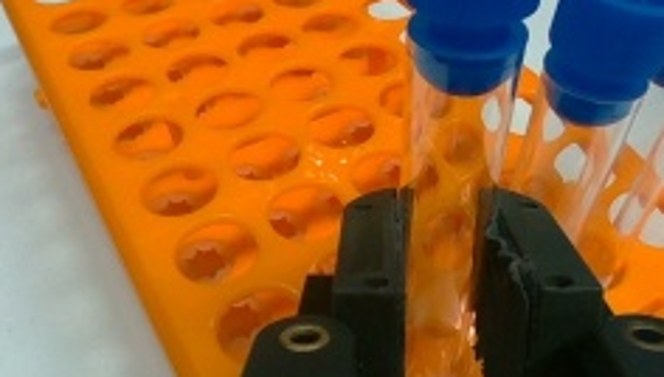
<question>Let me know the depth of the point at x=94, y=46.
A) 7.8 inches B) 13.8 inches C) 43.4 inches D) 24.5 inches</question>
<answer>A</answer>
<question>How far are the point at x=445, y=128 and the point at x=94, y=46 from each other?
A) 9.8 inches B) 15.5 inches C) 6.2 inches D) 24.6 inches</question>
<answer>C</answer>
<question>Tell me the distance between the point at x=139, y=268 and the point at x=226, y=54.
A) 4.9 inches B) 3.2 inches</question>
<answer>B</answer>
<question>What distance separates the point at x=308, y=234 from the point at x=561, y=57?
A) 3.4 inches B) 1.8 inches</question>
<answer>A</answer>
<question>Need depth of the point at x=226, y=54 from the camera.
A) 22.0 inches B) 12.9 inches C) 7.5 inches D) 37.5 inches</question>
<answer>C</answer>
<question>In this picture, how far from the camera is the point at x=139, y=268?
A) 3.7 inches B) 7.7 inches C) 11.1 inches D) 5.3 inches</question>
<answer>D</answer>
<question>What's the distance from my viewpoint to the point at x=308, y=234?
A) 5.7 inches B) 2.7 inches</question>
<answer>A</answer>
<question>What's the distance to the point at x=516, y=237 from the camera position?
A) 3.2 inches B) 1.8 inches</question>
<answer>A</answer>
